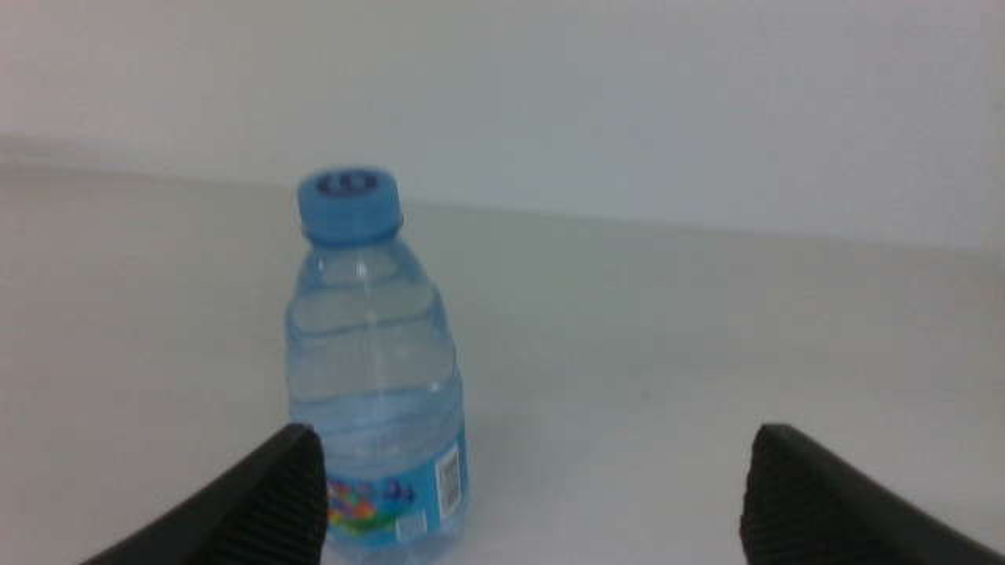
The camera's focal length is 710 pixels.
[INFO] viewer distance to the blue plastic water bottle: 240 mm
